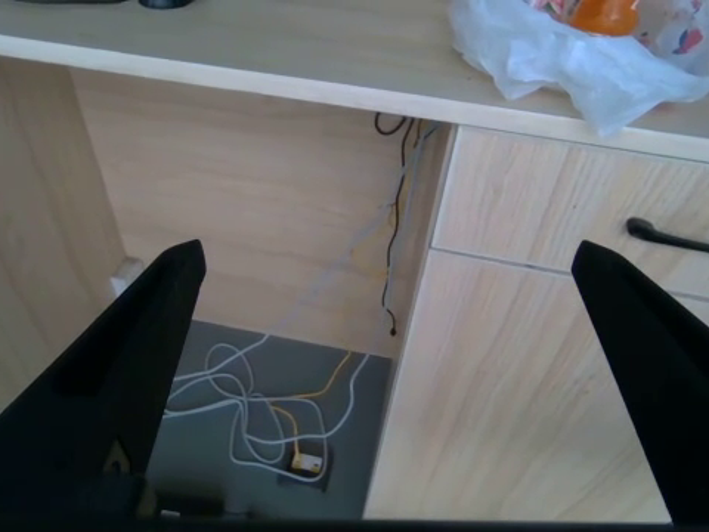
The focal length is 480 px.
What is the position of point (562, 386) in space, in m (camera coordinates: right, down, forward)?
(0.255, 0.148, 0.600)

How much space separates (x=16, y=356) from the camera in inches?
41.49

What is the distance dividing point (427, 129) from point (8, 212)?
2.629 ft

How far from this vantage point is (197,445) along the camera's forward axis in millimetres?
1212

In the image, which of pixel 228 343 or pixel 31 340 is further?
pixel 228 343

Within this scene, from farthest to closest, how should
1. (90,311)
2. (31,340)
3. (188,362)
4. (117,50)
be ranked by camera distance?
(188,362) → (90,311) → (31,340) → (117,50)

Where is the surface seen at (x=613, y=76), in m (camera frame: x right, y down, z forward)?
(0.187, -0.137, 0.356)

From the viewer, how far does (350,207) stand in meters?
1.083

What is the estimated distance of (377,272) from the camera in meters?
1.187

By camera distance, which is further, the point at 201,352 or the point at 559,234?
the point at 201,352

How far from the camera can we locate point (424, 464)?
789 mm

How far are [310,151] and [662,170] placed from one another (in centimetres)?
71.8

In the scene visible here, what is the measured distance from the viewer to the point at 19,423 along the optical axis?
0.073 m

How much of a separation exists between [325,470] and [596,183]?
975mm

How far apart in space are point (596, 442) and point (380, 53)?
56.8cm

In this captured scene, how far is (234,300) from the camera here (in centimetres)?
137.0

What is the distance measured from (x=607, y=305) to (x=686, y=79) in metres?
0.348

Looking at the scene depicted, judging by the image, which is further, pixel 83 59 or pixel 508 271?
pixel 508 271

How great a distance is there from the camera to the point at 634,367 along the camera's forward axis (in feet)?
0.347

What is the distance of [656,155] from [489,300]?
20.9cm

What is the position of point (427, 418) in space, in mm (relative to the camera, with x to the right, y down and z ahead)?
(105, 219, 702)

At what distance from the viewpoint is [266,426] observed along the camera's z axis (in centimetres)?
124.1

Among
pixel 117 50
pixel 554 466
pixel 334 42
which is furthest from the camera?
pixel 554 466
